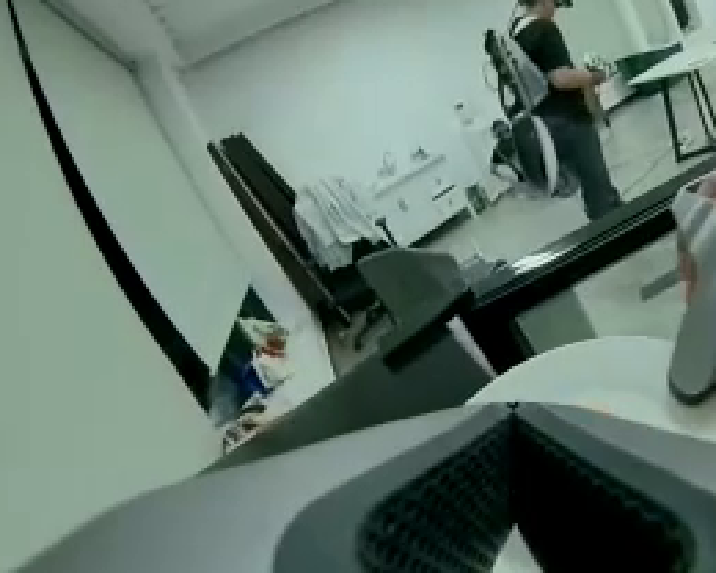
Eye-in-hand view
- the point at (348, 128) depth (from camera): 4.21 m
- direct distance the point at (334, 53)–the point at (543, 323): 4.40 m
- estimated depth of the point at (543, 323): 0.39 m
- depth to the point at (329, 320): 4.00 m
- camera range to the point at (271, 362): 2.47 m
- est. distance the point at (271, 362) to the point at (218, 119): 2.69 m
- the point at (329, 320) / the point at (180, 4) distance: 2.96 m
